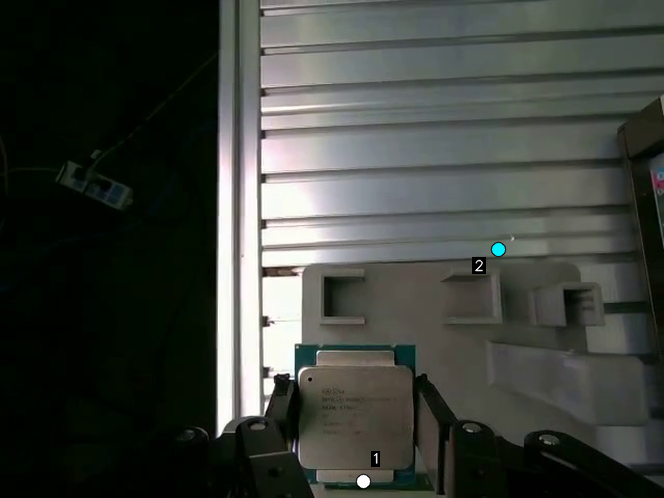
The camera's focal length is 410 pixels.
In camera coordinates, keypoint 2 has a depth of 13.0 in.
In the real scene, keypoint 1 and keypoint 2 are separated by 9.4 in, point to point.
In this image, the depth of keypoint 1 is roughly 5.7 in.
